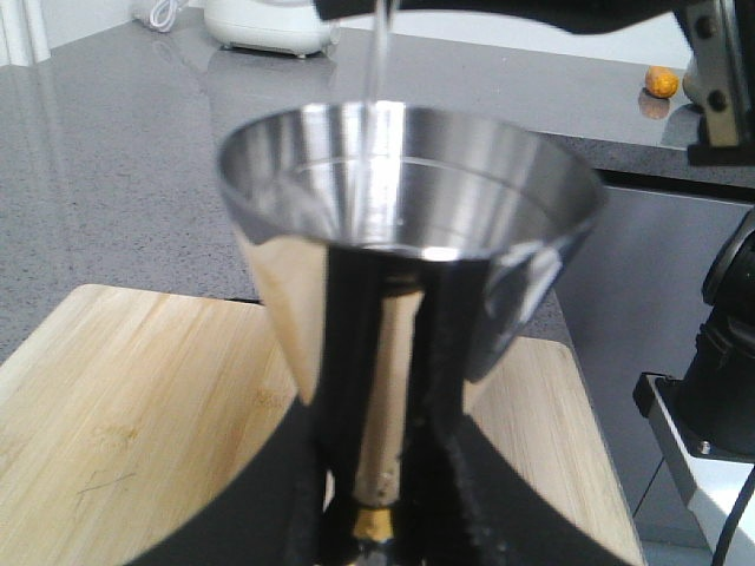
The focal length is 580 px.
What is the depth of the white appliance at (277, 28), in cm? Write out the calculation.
Real size ≈ 20.6 cm
Endpoints: (208, 28), (336, 28)
Apparent size = 336 - 208 = 128 px
Distance from the camera = focal length × real size / apparent size = 580 × 20.6 / 128 = 93.3 cm
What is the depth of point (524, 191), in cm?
11.9
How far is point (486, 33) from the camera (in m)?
1.26
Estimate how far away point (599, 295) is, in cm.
86.9
